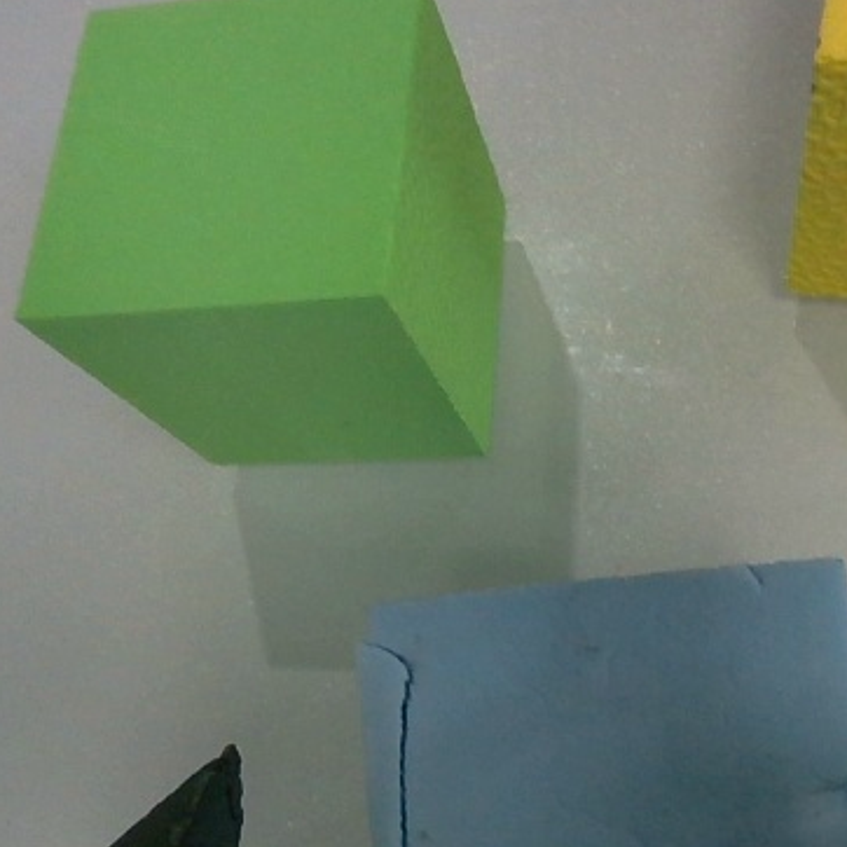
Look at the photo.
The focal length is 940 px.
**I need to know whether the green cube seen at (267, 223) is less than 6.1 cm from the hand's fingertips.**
no

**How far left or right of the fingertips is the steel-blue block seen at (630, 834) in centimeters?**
0.5 cm right

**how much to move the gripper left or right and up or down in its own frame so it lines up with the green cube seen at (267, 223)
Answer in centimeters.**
4.5 cm left, 4.4 cm up

